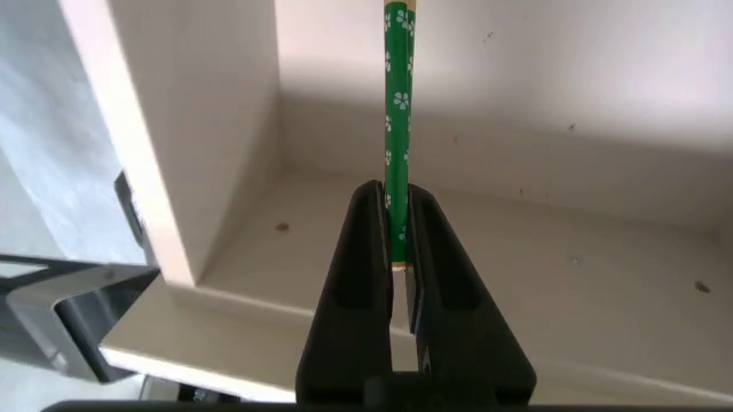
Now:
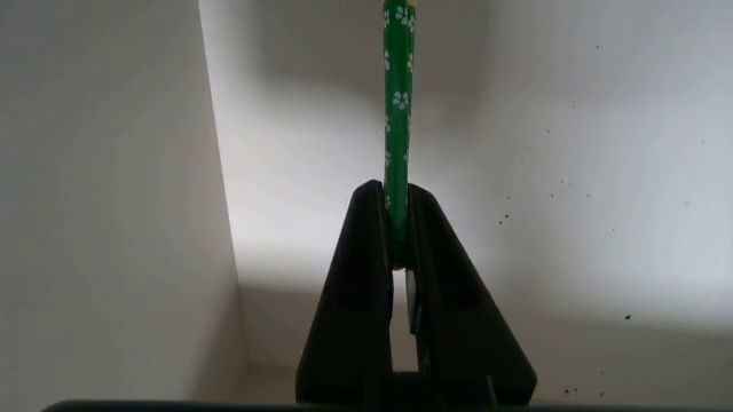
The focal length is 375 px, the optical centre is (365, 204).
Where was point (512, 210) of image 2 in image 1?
[490, 37]
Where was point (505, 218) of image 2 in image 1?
[484, 43]
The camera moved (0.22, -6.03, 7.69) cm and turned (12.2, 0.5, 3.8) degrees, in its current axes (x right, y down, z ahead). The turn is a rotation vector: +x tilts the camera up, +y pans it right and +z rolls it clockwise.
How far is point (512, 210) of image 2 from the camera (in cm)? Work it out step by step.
Match in image 1: (490, 37)
Lens distortion: small
Corrected for the turn = (490, 37) rotated by (-12.2, -0.5, -3.8) degrees = (470, 119)
Disparity in y = 119 - 210 = -91 px
Pixels from centre = 119 - 204 = -85 px
Depth = (focal length × move down - pixels from centre × move ahead) / disparity = (375 × (-6.03) - (-85) × 7.69) / (-91) = (-2261.25 - (-653.65)) / (-91) = -1607.6 / (-91) = 17.7 cm
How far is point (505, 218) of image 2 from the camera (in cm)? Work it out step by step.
Match in image 1: (484, 43)
Lens distortion: small
Corrected for the turn = (484, 43) rotated by (-12.2, -0.5, -3.8) degrees = (465, 124)
Disparity in y = 124 - 218 = -94 px
Pixels from centre = 124 - 204 = -80 px
Depth = (focal length × move down - pixels from centre × move ahead) / disparity = (375 × (-6.03) - (-80) × 7.69) / (-94) = (-2261.25 - (-615.2)) / (-94) = -1646.05 / (-94) = 17.5 cm
